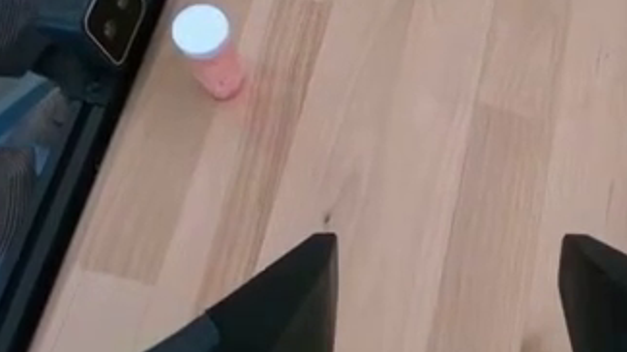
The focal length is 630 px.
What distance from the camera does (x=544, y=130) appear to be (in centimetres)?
34.1

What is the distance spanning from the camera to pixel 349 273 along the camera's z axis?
32.7 centimetres

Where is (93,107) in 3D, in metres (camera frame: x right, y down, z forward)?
(-0.120, -0.038, 0.362)

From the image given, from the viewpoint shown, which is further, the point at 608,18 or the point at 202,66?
the point at 608,18

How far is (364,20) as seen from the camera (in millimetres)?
368

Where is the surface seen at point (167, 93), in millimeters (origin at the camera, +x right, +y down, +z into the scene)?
(-81, -47, 364)

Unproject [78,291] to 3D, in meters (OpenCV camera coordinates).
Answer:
(-0.118, 0.058, 0.336)

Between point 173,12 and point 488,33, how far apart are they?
0.188 metres

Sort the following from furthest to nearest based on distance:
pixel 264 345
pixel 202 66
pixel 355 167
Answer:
pixel 355 167 > pixel 202 66 > pixel 264 345

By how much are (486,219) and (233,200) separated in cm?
13.6

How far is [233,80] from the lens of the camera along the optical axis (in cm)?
34.4

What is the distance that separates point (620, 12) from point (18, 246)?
0.364 metres

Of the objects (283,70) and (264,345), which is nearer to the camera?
(264,345)

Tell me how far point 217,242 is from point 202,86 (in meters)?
0.091

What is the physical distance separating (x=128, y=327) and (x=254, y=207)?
0.280 ft

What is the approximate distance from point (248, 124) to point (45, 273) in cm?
12.9

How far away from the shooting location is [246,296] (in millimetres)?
80

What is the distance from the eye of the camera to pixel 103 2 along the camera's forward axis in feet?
1.074

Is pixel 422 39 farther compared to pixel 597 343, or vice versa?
pixel 422 39

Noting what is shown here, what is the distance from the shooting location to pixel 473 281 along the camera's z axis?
0.321 metres

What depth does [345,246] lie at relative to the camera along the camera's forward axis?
331 millimetres

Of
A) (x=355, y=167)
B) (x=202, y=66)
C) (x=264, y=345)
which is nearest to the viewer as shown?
(x=264, y=345)

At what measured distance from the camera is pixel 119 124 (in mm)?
361
